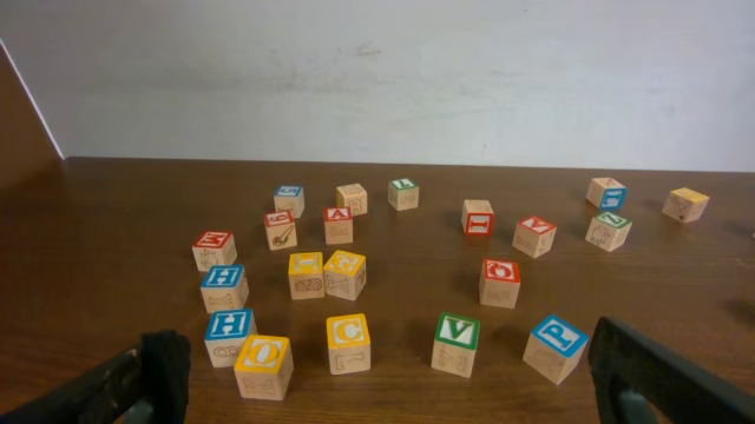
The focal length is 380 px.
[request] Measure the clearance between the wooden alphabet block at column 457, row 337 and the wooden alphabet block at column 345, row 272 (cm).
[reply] About 8.4 cm
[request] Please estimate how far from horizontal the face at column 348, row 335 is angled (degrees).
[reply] About 2°
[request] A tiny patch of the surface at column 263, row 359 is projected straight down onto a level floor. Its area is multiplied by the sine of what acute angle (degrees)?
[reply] About 89°
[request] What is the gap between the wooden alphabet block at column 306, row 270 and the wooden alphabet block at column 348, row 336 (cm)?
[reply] About 5.7 cm
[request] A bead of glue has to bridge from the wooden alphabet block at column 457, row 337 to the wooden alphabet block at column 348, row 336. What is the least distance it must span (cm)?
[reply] About 4.6 cm
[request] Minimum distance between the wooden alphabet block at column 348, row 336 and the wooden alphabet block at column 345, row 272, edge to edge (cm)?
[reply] About 4.9 cm
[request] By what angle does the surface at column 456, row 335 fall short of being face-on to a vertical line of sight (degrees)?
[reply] About 2°
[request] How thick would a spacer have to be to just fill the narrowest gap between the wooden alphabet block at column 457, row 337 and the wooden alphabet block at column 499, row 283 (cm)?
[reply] About 5.5 cm
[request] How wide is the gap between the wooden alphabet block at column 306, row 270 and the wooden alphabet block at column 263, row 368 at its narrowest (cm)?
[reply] About 7.1 cm
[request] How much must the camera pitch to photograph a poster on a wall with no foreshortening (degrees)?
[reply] About 30°
